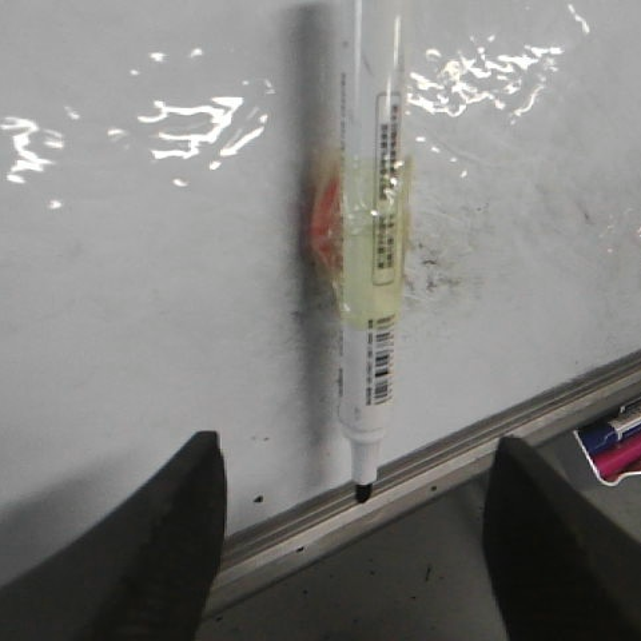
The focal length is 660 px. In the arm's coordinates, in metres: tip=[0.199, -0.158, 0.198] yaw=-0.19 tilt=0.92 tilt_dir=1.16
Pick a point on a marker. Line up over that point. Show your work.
Marker: pixel (371, 199)
Where the gripper would land: (261, 560)
Gap right in the image ≈ 0.007 m
Gap up in the image ≈ 0.077 m
Image right, in the arm's axes = (cos(yaw), sin(yaw)) = (cos(-0.19), sin(-0.19)) = (0.982, -0.189)
Image up, in the arm's axes = (-sin(yaw), cos(yaw)) = (0.189, 0.982)
Move = gap right × image right + gap up × image up = 0.007 × (0.982, -0.189) + 0.077 × (0.189, 0.982) = (0.021, 0.074) m
Goal = tip + move = (0.199, -0.158) + (0.021, 0.074) = (0.220, -0.084) m
Distance to move = √(0.021² + 0.074²) = 0.077 m
Lined up before the move (within 0.02 m)? 0.077 ≥ 0.02, so no
